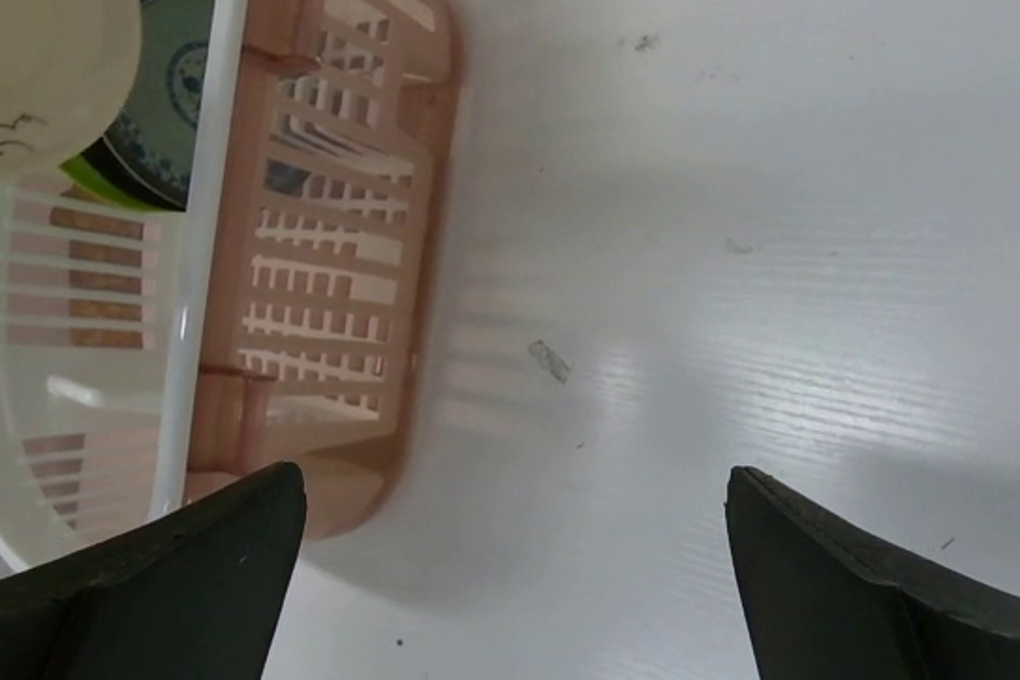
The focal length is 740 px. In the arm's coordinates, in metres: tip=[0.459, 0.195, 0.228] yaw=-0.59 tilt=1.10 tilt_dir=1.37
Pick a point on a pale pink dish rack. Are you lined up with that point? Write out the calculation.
Pale pink dish rack: at (179, 354)
Where the gripper would land if lowered straight down: (820, 471)
Error right in the image: about -0.207 m
Error up in the image: about 0.047 m
Image right, in the arm's axes = (cos(yaw), sin(yaw)) = (cos(-0.59), sin(-0.59)) = (0.831, -0.556)
Image up, in the arm's axes = (-sin(yaw), cos(yaw)) = (0.556, 0.831)
Move = error right * image right + error up * image up = -0.207 * (0.831, -0.556) + 0.047 * (0.556, 0.831) = (-0.146, 0.154) m
Goal = tip + move = (0.459, 0.195) + (-0.146, 0.154) = (0.313, 0.349) m
Length of the move = sqrt((-0.146)^2 + 0.154^2) = 0.212 m
Lined up (within 0.02 m)? 0.212 >= 0.02, so no
